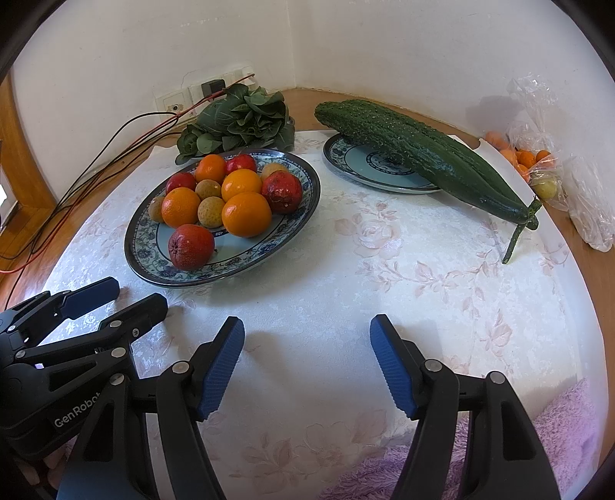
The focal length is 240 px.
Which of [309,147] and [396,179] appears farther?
[309,147]

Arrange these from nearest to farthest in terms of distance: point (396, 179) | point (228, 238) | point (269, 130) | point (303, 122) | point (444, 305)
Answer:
point (444, 305) < point (228, 238) < point (396, 179) < point (269, 130) < point (303, 122)

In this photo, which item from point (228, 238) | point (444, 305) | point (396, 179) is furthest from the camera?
point (396, 179)

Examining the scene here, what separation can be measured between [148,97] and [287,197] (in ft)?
1.731

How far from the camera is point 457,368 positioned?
10.2cm

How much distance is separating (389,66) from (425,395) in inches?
22.69

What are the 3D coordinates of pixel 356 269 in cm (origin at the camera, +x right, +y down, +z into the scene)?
(3.1, 0.7, 15.0)

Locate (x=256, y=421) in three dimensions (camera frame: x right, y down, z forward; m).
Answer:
(-0.025, 0.081, 0.095)

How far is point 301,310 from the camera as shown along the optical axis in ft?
0.440

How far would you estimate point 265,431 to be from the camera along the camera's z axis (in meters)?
0.092

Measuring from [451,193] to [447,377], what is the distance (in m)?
0.151

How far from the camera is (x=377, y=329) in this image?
0.105 m

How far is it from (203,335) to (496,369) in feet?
0.582

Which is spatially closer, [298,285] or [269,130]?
[298,285]

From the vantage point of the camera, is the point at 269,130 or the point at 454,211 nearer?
the point at 454,211

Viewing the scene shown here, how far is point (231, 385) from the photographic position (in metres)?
0.108

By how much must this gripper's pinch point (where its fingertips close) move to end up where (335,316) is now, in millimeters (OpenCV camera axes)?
(15, -4, 1)

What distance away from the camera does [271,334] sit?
0.126 metres

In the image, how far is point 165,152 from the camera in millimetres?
336

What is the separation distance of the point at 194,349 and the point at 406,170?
24.4 centimetres

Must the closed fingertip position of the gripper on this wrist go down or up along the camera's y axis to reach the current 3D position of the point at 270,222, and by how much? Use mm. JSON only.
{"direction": "up", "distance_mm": 61}

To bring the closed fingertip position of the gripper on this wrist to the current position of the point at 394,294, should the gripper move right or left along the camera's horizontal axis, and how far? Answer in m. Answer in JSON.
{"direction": "right", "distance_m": 0.052}

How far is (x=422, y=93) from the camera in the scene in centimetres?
36.1

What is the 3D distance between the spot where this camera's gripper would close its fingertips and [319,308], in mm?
11

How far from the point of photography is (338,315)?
0.131 m

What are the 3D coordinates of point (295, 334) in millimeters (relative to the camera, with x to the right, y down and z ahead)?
(-6, 42, 125)

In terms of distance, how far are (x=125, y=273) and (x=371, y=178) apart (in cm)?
24.0
